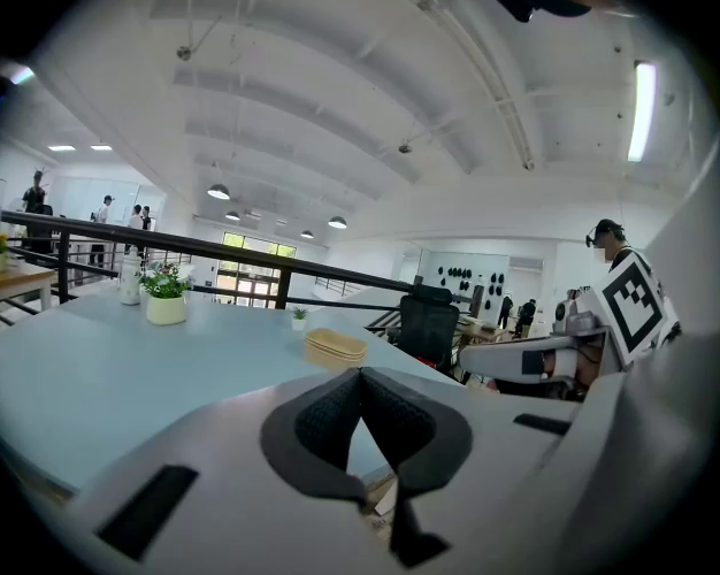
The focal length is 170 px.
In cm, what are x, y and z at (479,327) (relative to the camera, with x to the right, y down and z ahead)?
(134.0, 45.1, 171.4)

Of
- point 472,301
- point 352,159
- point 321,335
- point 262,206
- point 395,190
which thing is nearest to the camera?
point 321,335

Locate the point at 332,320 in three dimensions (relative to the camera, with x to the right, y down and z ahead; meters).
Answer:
(-0.139, 0.169, 0.876)

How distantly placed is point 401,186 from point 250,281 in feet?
19.649

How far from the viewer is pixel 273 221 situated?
5681 mm

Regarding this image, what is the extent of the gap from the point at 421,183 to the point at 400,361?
4.563 metres

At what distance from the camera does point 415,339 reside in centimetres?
131.4

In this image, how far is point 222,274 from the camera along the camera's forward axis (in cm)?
526.2

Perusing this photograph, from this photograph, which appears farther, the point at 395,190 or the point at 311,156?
the point at 395,190

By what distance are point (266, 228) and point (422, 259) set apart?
558.5 centimetres

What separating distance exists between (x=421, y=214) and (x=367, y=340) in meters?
4.025

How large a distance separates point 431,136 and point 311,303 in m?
3.252

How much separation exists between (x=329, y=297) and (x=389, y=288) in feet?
17.433

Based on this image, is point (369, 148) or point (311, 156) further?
point (311, 156)

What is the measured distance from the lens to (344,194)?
15.875 ft

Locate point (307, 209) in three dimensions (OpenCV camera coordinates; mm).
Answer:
(-1861, -2770, 5707)

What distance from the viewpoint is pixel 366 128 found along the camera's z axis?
8.362 ft

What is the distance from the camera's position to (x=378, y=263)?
16.438 feet

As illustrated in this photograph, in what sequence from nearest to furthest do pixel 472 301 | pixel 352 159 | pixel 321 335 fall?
pixel 321 335, pixel 472 301, pixel 352 159

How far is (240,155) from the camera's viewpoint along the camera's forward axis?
10.206 ft

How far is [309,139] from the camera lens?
9.536 feet

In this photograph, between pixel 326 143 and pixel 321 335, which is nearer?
pixel 321 335

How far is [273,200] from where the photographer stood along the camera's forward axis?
505.9cm
